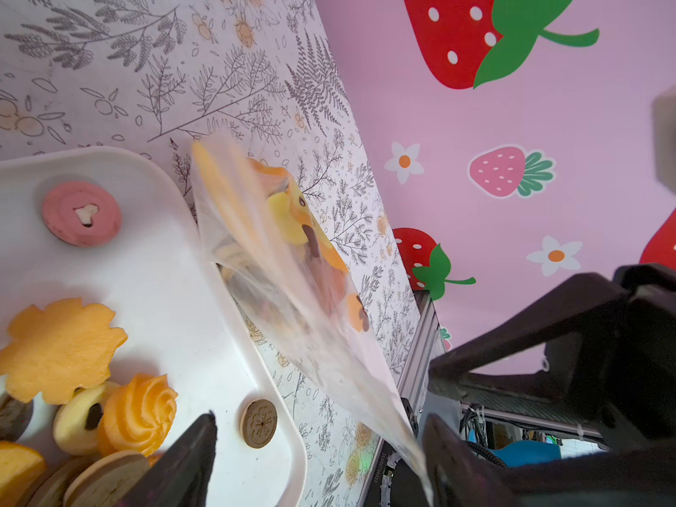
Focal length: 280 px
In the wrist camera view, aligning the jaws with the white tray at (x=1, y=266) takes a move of five inches to the left and one inch up.
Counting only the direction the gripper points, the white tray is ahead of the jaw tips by two inches.
